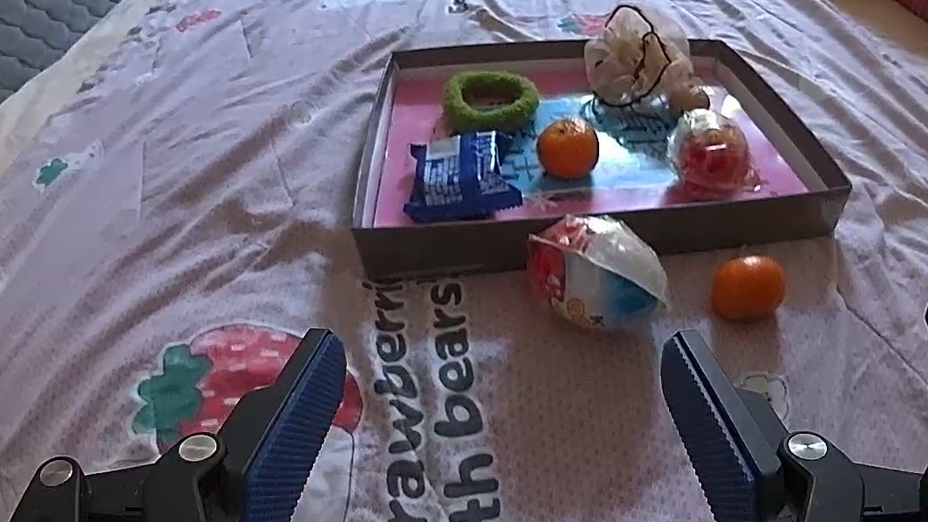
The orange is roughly 4.0 cm across.
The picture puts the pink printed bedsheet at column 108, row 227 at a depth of 30.4 cm.
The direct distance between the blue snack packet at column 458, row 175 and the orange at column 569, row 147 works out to 7.1 cm.
